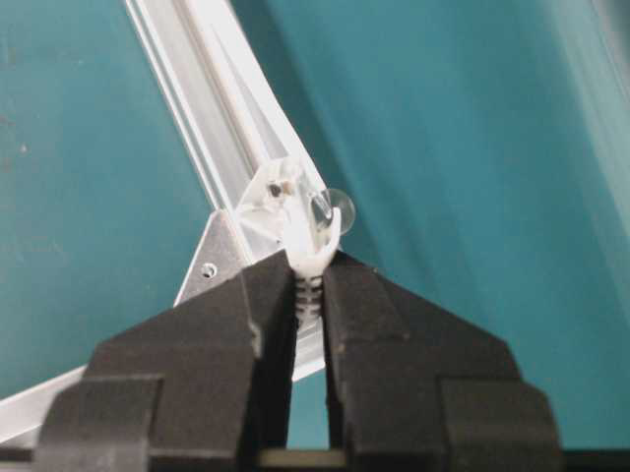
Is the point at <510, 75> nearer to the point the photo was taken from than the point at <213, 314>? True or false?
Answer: False
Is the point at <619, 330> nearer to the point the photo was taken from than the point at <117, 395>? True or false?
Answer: False
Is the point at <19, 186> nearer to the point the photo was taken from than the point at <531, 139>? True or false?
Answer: True
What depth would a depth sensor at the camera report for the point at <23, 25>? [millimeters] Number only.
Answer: 237
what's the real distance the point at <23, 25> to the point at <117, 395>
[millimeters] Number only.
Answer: 209
